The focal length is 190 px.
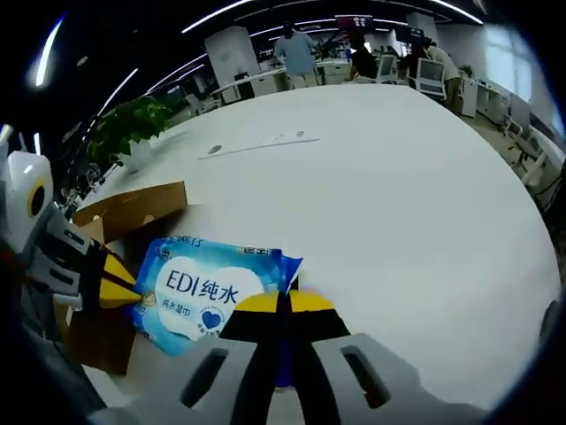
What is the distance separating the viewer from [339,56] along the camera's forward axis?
3659 mm

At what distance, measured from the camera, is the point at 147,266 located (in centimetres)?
15.2

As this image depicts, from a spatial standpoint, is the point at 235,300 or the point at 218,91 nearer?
the point at 235,300

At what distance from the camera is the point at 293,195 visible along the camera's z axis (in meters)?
0.238

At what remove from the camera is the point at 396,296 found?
0.123m

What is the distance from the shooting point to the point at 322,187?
236 millimetres

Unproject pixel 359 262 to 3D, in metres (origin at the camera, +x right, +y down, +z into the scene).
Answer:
(0.068, 0.048, 0.155)

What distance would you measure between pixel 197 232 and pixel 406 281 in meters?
0.249

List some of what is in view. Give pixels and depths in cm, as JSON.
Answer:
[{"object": "box", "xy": [133, 207], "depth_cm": 16.5}, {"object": "potted plant", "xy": [133, 133], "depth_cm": 45.5}, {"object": "pack", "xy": [205, 292], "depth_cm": 13.1}]

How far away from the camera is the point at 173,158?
49.6cm

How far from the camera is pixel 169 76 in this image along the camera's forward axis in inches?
156.03

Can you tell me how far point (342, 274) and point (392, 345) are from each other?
0.080 meters

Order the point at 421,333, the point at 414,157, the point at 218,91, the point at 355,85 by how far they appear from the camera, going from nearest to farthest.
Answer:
1. the point at 421,333
2. the point at 414,157
3. the point at 355,85
4. the point at 218,91

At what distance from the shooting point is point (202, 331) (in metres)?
0.109

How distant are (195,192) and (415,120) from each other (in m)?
0.505

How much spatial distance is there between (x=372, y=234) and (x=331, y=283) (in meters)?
0.066

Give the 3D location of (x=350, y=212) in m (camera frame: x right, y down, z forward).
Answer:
(0.073, 0.004, 0.197)

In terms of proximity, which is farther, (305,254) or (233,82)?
(233,82)
